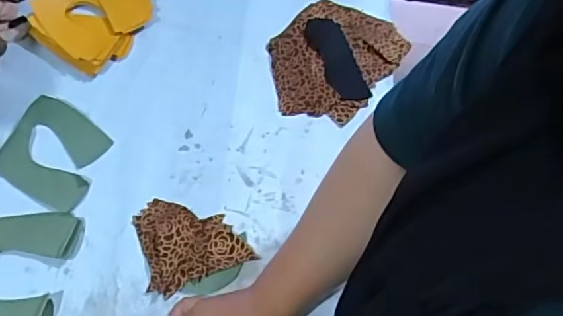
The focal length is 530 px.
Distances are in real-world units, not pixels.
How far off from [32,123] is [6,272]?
19.6 cm

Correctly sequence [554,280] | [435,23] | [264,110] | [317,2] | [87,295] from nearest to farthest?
[554,280] → [87,295] → [264,110] → [317,2] → [435,23]

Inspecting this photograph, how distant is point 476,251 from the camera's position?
0.277 metres

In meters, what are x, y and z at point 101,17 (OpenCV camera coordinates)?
(-0.270, -0.211, 0.801)

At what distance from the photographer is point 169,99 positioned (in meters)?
0.731

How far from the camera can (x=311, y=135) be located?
71.2 cm

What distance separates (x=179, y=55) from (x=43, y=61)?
0.196 metres

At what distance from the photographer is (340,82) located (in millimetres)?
745

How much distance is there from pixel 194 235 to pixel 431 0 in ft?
3.931

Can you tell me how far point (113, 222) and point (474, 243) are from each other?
48.8 cm

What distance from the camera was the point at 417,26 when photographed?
166.3 centimetres

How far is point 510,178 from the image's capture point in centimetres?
26.6

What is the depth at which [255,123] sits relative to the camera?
2.369 feet

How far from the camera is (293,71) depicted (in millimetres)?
754

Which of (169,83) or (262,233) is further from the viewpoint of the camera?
(169,83)

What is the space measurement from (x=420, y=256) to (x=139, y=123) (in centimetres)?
49.0

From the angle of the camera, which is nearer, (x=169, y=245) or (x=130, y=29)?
(x=169, y=245)

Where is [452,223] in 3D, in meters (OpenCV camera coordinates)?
(0.096, 0.037, 0.297)

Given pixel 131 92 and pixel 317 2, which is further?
pixel 317 2

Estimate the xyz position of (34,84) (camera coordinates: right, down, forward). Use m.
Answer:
(-0.348, -0.104, 0.754)

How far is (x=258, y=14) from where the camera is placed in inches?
32.01

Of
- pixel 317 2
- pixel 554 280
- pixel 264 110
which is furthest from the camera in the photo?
pixel 317 2

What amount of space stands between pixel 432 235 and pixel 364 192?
199 millimetres
